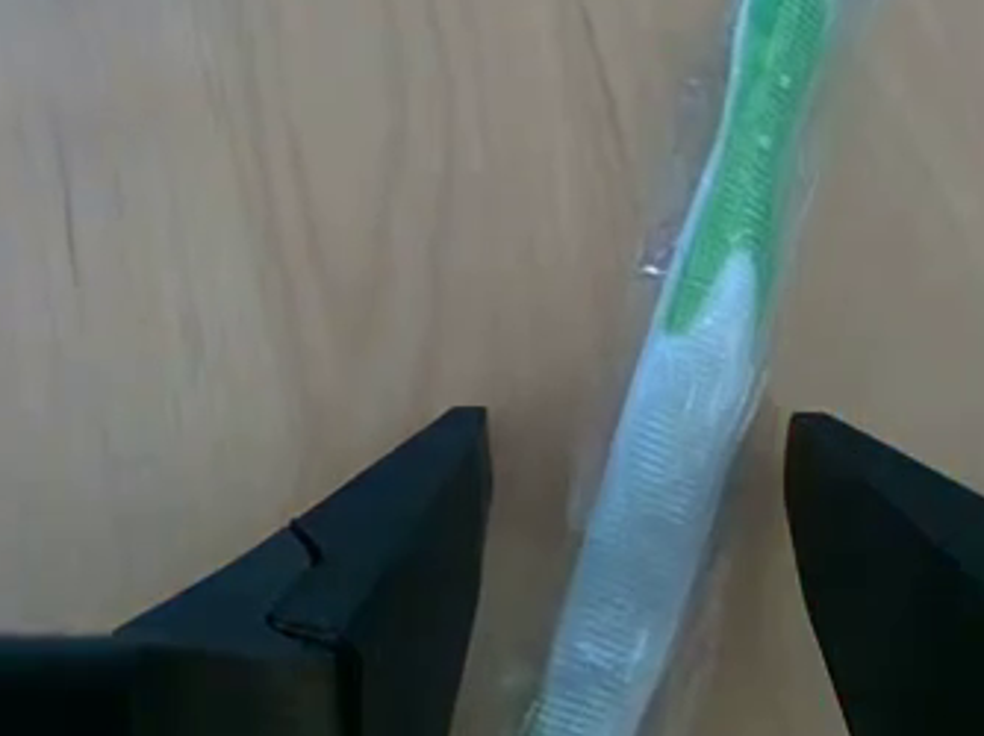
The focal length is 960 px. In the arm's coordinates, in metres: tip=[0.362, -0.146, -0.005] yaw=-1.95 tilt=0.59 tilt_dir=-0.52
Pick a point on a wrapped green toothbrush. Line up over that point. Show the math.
Wrapped green toothbrush: pixel (708, 307)
Spot straight below the gripper: (632, 452)
Offset right in the image: about 0.009 m
Offset up in the image: about 0.016 m
Image right, in the arm's axes = (cos(yaw), sin(yaw)) = (cos(-1.95), sin(-1.95)) = (-0.370, -0.929)
Image up, in the arm's axes = (-sin(yaw), cos(yaw)) = (0.929, -0.370)
Move = offset right * image right + offset up * image up = 0.009 * (-0.370, -0.929) + 0.016 * (0.929, -0.370) = (0.012, -0.014) m
Goal = tip + move = (0.362, -0.146) + (0.012, -0.014) = (0.374, -0.160) m
Length of the move = sqrt(0.012^2 + (-0.014)^2) = 0.018 m
Lined up before moving (within 0.02 m)? 0.018 < 0.02, so yes
